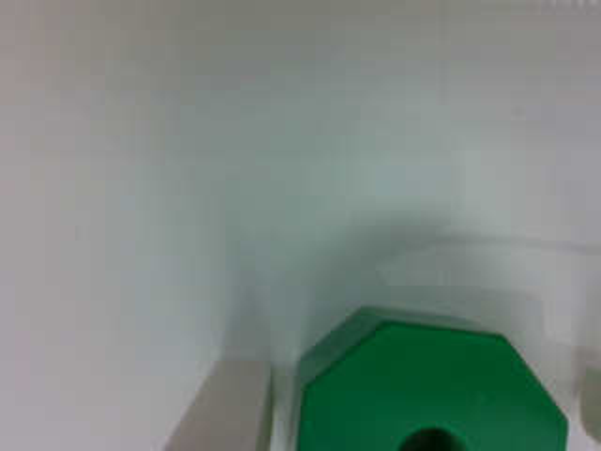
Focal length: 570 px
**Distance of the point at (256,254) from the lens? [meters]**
About 0.152 meters.

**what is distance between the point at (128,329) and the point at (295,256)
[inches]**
roughly 1.9 inches

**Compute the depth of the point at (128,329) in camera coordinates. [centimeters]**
I'd estimate 15.0 centimeters.

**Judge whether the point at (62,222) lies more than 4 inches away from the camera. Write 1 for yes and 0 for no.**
1

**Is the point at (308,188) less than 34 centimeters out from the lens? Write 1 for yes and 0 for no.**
1

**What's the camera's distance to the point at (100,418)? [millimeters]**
Maybe 149 millimeters.

